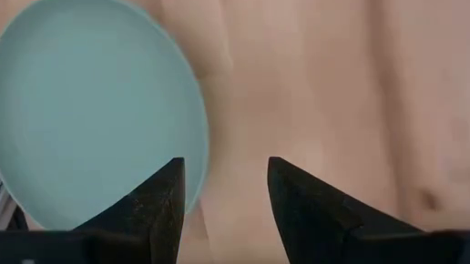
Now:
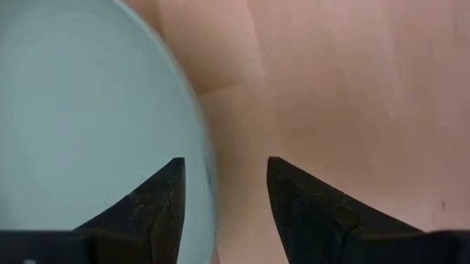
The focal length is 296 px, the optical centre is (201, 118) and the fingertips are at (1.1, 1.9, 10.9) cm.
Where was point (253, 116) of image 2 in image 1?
[226, 99]
